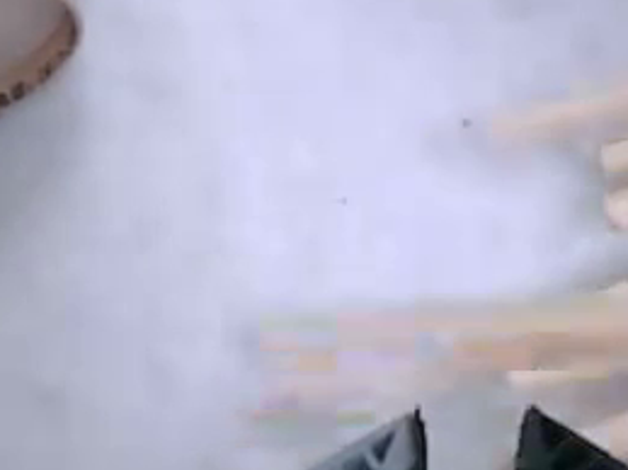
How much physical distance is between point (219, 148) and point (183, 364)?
3.5 cm

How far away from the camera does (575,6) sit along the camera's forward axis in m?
0.163

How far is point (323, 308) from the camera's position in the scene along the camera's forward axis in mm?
168

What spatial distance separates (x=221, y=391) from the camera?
171mm

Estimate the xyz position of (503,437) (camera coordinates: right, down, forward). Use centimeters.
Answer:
(2.7, 2.9, 15.3)

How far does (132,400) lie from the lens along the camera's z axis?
176mm

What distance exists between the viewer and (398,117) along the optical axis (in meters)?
0.170

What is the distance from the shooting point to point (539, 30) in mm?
164

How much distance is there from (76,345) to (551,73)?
0.282 ft

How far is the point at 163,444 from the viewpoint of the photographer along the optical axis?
173 millimetres

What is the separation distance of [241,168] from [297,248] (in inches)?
0.65

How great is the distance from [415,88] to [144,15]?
50 mm

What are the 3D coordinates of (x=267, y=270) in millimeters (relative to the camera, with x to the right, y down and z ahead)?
(-7, 5, 173)

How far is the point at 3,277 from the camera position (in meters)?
0.189

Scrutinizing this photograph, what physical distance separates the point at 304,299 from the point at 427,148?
0.030m

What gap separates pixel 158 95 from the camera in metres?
0.186

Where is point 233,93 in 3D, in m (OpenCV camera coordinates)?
(-0.013, -0.023, 0.181)
